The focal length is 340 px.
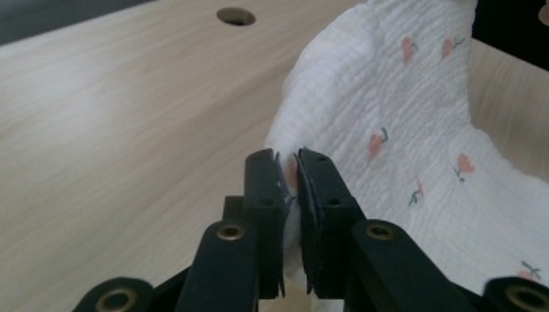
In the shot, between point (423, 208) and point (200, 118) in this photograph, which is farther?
point (200, 118)

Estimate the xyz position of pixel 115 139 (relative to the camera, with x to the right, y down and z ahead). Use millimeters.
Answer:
(-122, -13, 255)

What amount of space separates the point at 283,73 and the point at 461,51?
0.522ft

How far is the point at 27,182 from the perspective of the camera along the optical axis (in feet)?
0.709

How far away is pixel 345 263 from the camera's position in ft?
0.266

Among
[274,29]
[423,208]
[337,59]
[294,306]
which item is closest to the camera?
[337,59]

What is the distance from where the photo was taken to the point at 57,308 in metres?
0.172

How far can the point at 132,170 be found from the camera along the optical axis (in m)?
0.239

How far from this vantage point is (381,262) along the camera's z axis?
0.064 metres

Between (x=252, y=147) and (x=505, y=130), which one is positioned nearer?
(x=252, y=147)

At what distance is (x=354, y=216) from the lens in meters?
0.080

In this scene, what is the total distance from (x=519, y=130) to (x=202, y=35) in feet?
1.153

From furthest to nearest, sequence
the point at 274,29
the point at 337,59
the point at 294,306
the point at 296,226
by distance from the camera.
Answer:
the point at 274,29
the point at 294,306
the point at 337,59
the point at 296,226

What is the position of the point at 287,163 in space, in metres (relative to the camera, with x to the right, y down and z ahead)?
(0.004, 0.002, 0.122)

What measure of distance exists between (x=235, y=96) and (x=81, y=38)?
0.560 ft

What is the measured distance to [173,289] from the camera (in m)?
0.066

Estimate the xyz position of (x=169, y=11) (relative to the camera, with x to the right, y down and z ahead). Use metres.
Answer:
(-0.126, -0.172, 0.399)

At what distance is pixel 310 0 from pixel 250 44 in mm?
166

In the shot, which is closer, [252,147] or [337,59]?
[337,59]

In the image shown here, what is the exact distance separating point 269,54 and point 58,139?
22.7cm

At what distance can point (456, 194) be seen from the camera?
277 mm

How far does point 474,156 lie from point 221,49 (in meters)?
0.264

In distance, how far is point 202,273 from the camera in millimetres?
60
